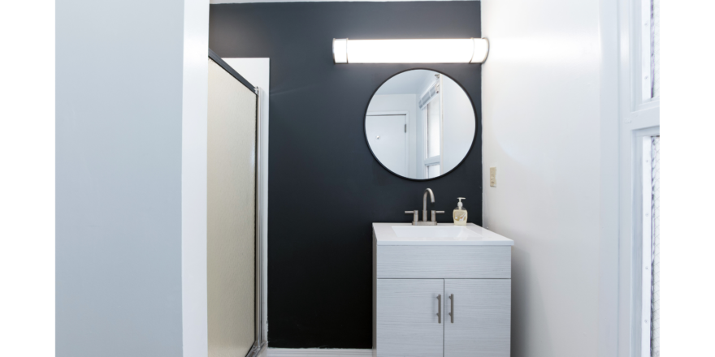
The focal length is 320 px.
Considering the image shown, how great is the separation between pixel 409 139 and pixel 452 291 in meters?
0.84

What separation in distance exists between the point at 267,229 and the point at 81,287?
1.11 m

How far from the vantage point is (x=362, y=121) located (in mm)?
1769

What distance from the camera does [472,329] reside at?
4.04 ft

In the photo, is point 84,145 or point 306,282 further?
point 306,282

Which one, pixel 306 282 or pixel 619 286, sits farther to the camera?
pixel 306 282

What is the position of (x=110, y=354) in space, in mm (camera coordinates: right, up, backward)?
(-517, -368, -670)

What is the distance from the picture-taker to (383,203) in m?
1.76

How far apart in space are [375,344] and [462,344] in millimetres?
355

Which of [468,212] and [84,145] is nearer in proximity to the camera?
[84,145]

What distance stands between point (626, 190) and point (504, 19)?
3.33ft

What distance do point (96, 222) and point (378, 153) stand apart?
1297 mm

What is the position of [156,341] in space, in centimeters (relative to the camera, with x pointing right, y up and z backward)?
(-42, -34, -67)

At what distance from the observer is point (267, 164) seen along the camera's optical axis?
176 centimetres

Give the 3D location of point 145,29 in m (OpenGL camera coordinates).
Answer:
(-0.44, 0.31, -0.66)

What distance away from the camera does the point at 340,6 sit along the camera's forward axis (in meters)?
1.78

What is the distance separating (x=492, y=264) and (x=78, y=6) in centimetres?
141

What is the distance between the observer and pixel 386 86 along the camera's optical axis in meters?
1.76

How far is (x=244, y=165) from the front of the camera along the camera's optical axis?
1.50 m

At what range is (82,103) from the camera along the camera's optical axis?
0.66 m

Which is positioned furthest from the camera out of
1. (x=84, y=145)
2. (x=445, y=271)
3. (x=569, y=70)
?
(x=445, y=271)

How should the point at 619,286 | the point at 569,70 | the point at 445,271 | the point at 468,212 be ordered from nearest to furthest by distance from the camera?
the point at 619,286, the point at 569,70, the point at 445,271, the point at 468,212

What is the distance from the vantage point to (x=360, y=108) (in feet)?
5.81
